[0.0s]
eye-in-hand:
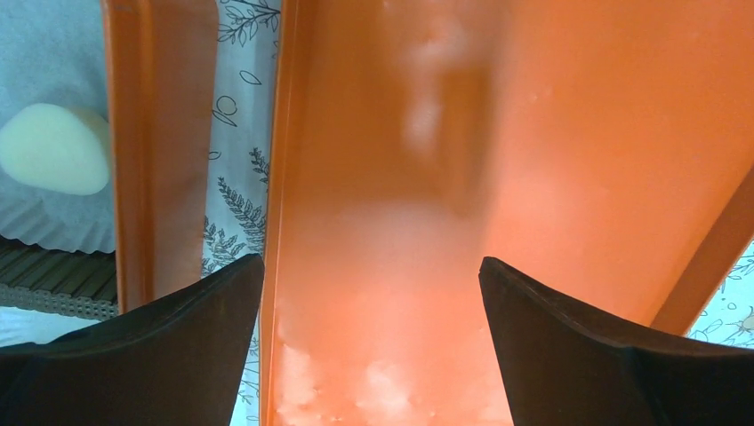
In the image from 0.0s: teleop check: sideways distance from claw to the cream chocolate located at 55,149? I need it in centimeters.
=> 10.5 centimetres to the left
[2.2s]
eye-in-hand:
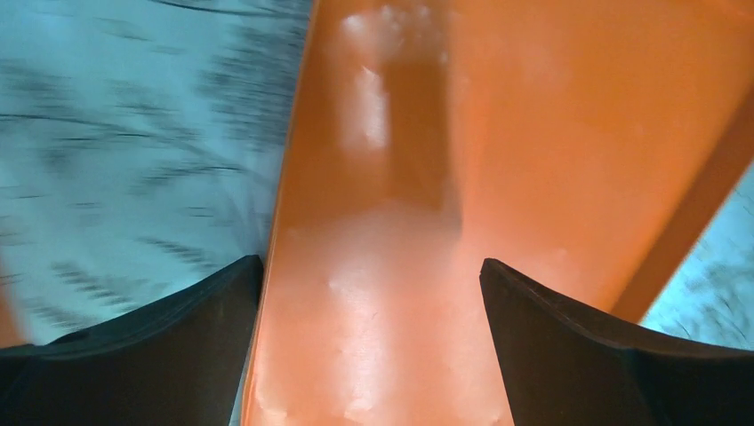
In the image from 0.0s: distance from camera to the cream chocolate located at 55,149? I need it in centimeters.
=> 12.6 centimetres
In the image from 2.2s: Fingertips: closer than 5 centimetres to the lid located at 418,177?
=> Yes
